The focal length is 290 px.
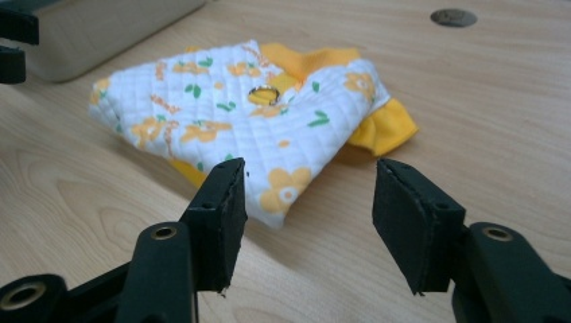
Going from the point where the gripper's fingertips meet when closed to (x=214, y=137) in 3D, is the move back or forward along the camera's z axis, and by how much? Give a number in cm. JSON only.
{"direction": "forward", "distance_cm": 5.8}

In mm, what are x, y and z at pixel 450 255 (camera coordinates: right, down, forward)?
(41, 23, 72)

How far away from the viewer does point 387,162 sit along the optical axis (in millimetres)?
97

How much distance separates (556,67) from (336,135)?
0.240m

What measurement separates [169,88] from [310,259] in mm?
163

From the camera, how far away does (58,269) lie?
0.182 meters

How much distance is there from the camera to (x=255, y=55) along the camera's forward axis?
0.895 feet

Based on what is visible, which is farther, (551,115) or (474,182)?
(551,115)

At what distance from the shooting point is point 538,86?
0.810ft

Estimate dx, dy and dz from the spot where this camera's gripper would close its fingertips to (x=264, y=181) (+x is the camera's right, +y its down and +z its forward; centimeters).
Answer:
(-1.9, 0.4, 3.8)

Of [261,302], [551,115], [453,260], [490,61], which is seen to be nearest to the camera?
[453,260]

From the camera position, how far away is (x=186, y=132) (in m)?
0.178

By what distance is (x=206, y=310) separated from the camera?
0.158m

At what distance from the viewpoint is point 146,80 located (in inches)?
8.83

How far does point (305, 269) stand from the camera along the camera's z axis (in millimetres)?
167

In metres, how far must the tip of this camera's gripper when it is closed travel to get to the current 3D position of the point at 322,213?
0.083

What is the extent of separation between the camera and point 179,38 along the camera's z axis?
1.226 ft

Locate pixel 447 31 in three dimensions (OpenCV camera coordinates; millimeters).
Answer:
(179, -142, 319)

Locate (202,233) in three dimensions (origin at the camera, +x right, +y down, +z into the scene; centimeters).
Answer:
(-2.0, 1.7, 7.0)

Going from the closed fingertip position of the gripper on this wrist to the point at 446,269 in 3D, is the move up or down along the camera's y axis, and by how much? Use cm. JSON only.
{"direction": "down", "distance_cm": 2.1}

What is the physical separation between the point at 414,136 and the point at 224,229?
19.4cm

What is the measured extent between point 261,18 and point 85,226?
0.319 m

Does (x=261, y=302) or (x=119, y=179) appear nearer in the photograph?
(x=261, y=302)

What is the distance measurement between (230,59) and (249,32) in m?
0.120

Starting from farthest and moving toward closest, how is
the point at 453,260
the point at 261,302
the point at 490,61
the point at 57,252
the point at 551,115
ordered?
1. the point at 490,61
2. the point at 551,115
3. the point at 57,252
4. the point at 261,302
5. the point at 453,260

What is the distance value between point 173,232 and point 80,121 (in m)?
0.278
